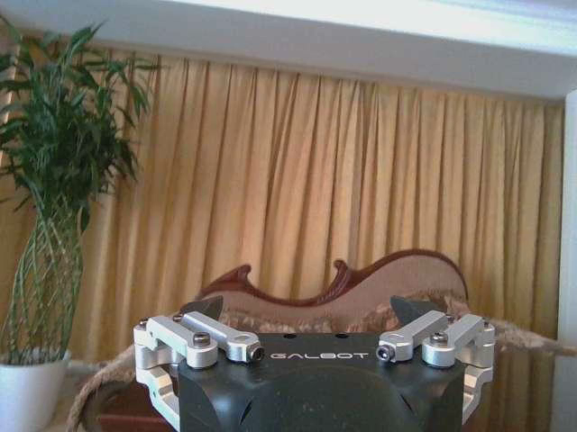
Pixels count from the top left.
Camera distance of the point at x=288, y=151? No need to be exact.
~2.7 m

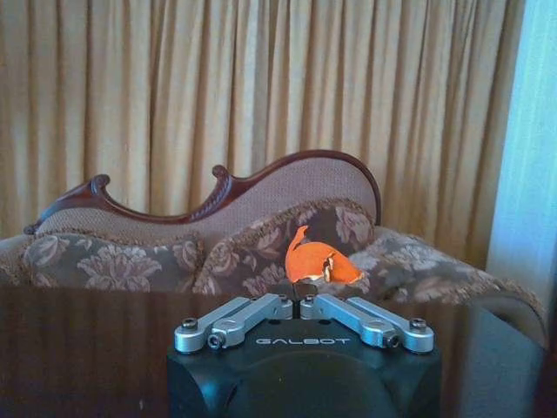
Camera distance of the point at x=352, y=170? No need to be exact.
~1.6 m

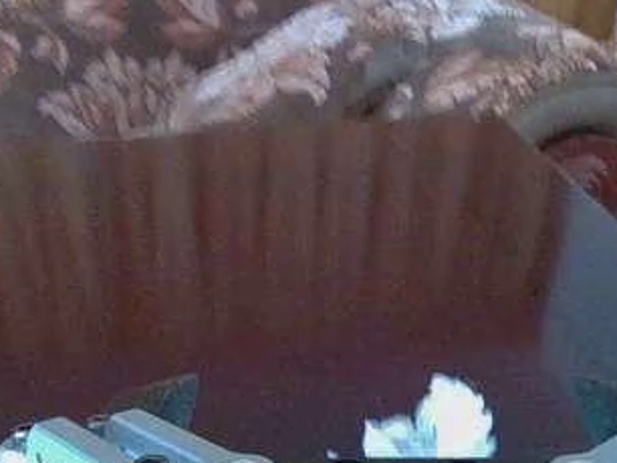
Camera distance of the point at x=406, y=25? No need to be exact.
~1.1 m

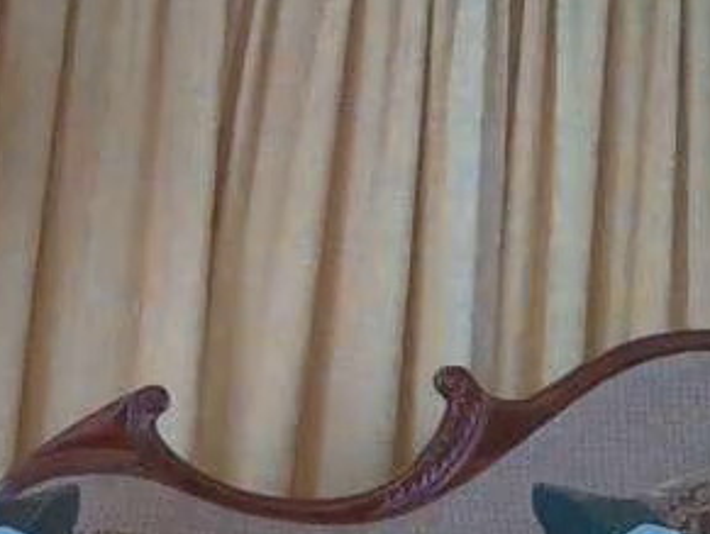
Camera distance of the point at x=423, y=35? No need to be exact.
~2.4 m

